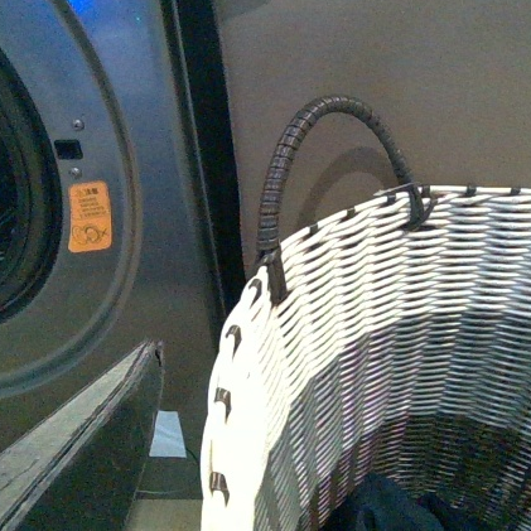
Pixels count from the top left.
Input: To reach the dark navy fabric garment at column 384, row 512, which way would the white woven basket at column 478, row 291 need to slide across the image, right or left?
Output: left
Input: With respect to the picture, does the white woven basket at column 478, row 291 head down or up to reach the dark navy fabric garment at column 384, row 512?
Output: down
